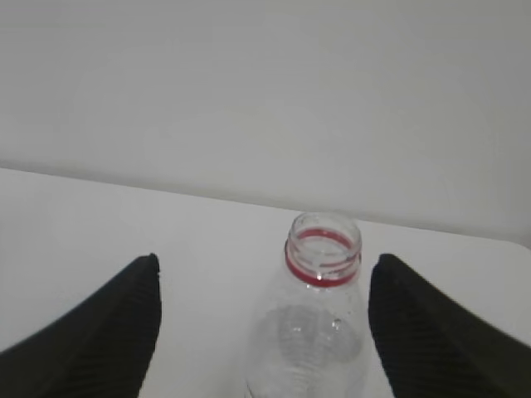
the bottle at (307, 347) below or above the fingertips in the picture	below
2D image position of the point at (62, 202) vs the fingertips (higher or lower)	higher
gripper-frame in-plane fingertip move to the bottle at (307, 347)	right by 2 cm / down by 8 cm
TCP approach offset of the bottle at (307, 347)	4 cm
